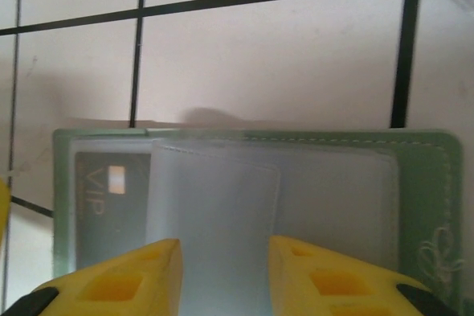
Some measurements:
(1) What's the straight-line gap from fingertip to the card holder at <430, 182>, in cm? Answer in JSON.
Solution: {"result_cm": 5.9}
